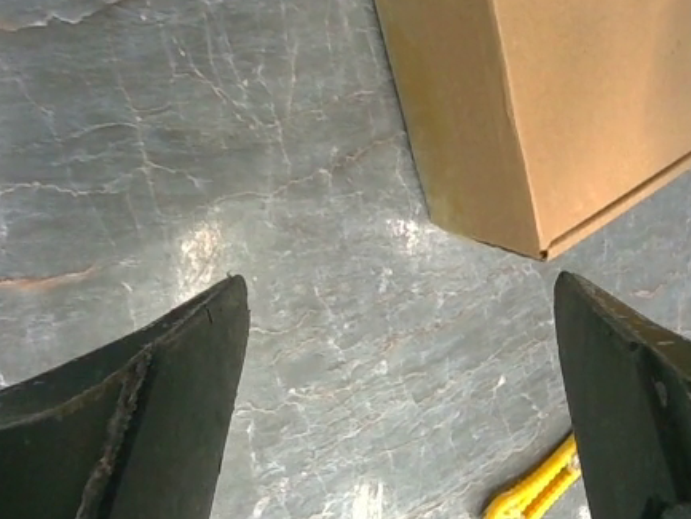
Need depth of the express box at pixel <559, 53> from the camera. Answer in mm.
192 mm
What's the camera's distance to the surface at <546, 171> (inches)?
8.0 in
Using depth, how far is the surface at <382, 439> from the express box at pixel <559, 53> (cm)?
17.8 cm
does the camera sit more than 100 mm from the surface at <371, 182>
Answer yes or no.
Yes
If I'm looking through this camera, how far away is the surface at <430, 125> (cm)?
22.6 cm
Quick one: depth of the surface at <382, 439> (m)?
0.281 m
